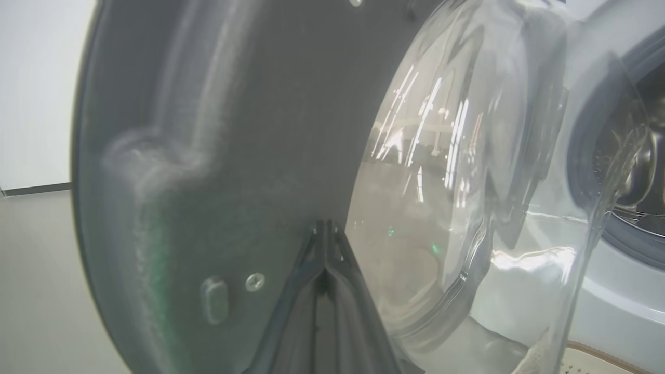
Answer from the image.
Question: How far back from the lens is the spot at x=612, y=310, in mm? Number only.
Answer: 377

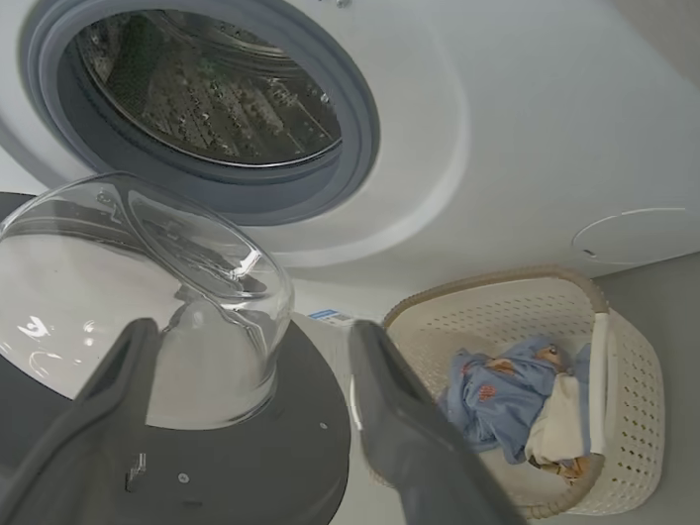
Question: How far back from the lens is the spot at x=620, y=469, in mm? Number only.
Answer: 432

